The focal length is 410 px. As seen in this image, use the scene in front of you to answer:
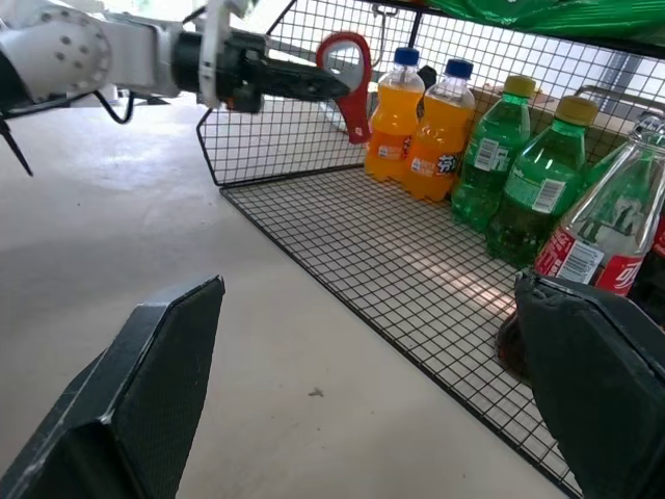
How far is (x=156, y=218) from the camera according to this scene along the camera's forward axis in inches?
15.37

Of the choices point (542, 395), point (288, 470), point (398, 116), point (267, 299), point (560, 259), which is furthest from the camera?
point (398, 116)

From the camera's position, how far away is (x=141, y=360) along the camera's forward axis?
6.4 centimetres

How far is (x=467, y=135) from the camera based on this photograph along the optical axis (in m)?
0.463

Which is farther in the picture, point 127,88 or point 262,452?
point 127,88

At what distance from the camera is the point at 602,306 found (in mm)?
73

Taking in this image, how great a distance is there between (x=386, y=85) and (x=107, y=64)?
298mm

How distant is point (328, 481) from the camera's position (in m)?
0.204

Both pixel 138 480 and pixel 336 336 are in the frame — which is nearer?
pixel 138 480

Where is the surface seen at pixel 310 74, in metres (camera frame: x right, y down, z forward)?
(-0.014, -0.144, 0.337)

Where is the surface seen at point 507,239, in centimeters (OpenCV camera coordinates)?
(18.0, -1.0, 41.0)

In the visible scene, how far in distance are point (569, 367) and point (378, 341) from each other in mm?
225

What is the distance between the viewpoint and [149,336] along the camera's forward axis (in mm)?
68

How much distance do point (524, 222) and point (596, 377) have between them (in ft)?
1.169

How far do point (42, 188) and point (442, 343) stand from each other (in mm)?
402

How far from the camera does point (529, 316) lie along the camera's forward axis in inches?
3.56

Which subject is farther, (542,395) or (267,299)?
(267,299)

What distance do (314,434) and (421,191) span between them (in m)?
0.356

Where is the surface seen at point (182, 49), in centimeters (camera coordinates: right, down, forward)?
(-11.4, -15.7, 32.1)

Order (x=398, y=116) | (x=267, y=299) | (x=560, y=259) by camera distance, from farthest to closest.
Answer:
1. (x=398, y=116)
2. (x=267, y=299)
3. (x=560, y=259)

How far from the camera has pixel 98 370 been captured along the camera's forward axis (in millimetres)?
63

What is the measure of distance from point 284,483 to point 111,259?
22.5cm

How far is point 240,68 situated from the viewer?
325mm
